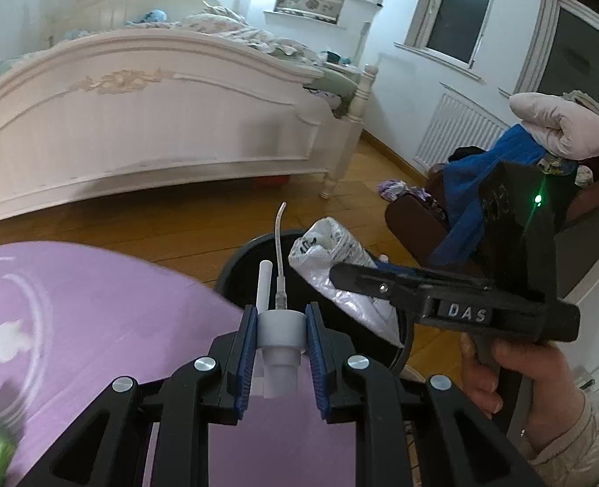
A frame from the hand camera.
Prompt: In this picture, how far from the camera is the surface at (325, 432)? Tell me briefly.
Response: Roughly 0.4 feet.

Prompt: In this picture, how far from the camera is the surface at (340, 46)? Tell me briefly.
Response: Roughly 6.7 feet.

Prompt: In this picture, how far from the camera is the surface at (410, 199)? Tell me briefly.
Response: Roughly 3.9 feet.

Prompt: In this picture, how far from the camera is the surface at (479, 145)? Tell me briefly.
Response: Roughly 4.5 feet.

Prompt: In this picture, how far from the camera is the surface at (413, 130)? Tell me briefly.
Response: Roughly 6.0 feet.

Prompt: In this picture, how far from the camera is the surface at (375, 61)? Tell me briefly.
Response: Roughly 6.4 feet.

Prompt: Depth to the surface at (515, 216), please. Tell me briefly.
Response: 0.4 feet.

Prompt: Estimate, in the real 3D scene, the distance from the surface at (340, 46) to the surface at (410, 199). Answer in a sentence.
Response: My estimate is 6.0 feet.

